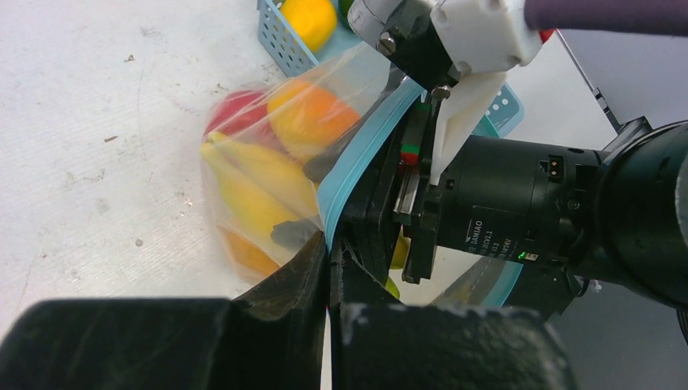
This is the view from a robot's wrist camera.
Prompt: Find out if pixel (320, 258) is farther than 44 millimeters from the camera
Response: Yes.

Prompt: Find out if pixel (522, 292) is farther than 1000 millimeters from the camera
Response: No.

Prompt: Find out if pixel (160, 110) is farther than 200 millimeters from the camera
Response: Yes.

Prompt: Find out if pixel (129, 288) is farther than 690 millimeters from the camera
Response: No.

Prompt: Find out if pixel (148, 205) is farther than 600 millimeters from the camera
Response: No.

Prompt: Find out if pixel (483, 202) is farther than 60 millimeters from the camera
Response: Yes.

